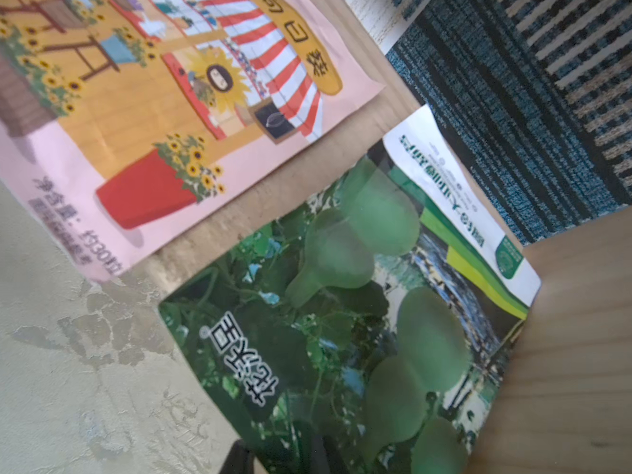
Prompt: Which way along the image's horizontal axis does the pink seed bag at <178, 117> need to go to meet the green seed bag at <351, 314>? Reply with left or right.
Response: right

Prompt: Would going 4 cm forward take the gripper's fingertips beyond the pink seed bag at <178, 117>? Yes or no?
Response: No

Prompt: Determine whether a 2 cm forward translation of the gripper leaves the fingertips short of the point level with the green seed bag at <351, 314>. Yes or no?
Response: Yes

